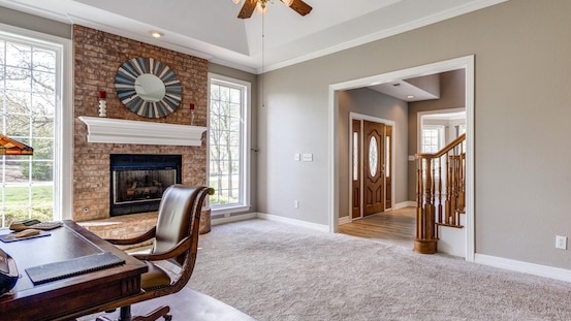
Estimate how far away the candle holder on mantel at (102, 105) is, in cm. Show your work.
Edges: (102, 90), (102, 117)
True span ≈ 36.2 cm
Span in the image = 117 - 90 = 27 px
Focal length ≈ 310 px
Distance from the camera = focal length · true span / span in the image = 310 · 36.2 / 27 = 415.6 cm
